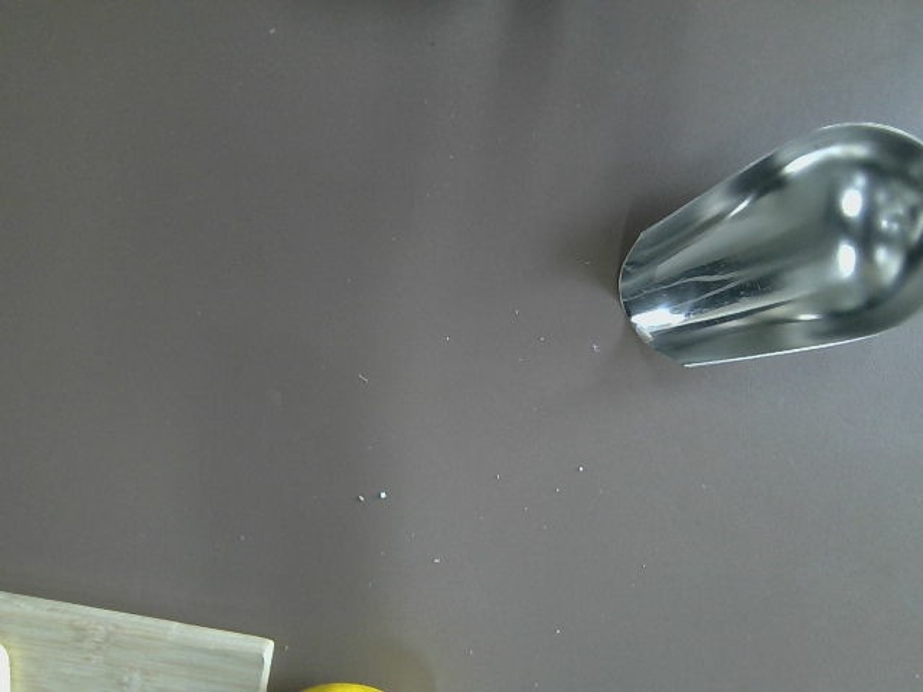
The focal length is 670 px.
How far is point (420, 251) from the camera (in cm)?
33.2
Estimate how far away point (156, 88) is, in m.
0.322
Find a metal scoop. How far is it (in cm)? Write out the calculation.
Pixel: (779, 254)
Opposite edges: (760, 159), (793, 352)
Span in pixels = √((793 − 760)² + (352 − 159)²) = 196 px
True span ≈ 9.2 cm
Distance from the camera = focal length × true span ÷ span in pixels = 670 × 9.2 ÷ 196 = 31.4 cm
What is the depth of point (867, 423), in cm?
34.7
